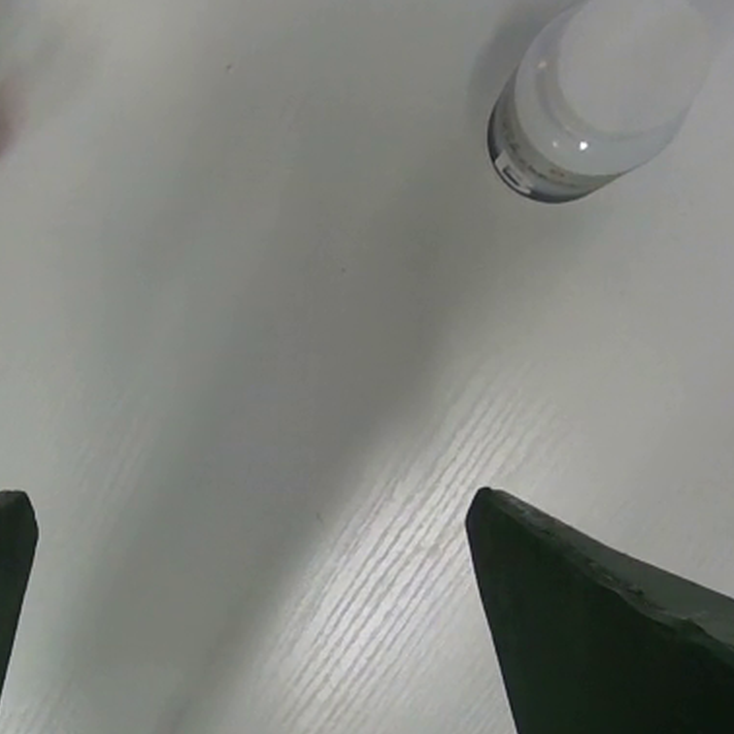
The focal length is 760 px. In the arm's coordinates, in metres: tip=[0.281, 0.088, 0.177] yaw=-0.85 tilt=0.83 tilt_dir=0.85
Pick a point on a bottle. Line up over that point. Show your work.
Bottle: pixel (602, 90)
Where the gripper would land: (310, 433)
Offset right in the picture ≈ 0.085 m
Offset up in the picture ≈ 0.101 m
Picture right, in the arm's axes = (cos(yaw), sin(yaw)) = (cos(-0.85), sin(-0.85)) = (0.660, -0.751)
Picture up, in the arm's axes = (-sin(yaw), cos(yaw)) = (0.751, 0.660)
Move = offset right × picture right + offset up × picture up = 0.085 × (0.660, -0.751) + 0.101 × (0.751, 0.660) = (0.132, 0.003) m
Target = tip + move = (0.281, 0.088) + (0.132, 0.003) = (0.413, 0.091) m
Length of the move = √(0.132² + 0.003²) = 0.132 m
Already lined up (within 0.02 m)? 0.132 ≥ 0.02, so no
